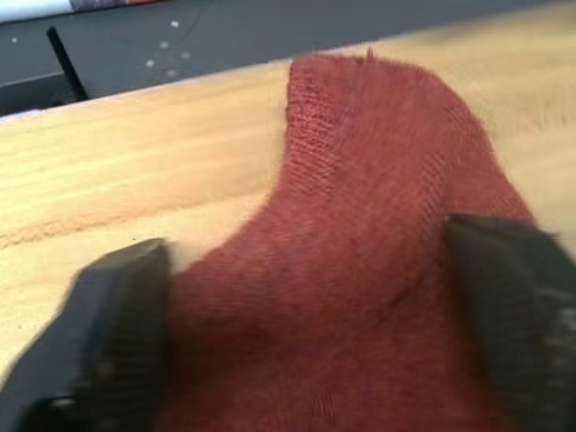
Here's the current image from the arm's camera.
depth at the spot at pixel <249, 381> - 0.094 m
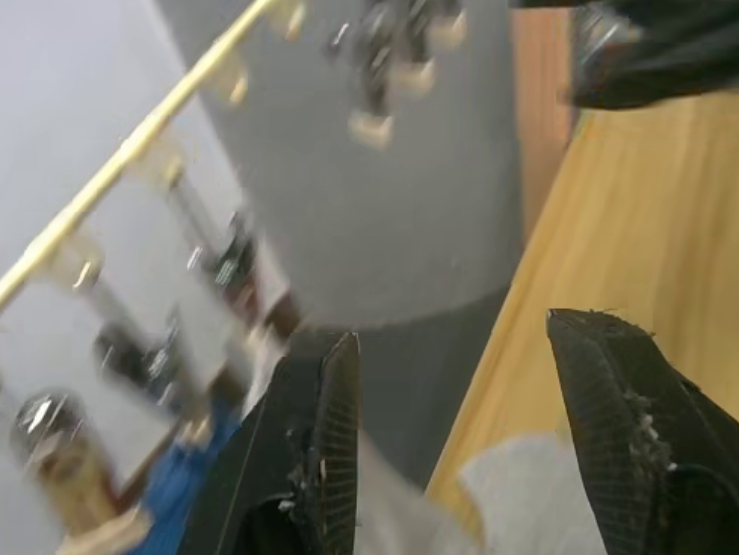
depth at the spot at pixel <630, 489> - 0.066 m
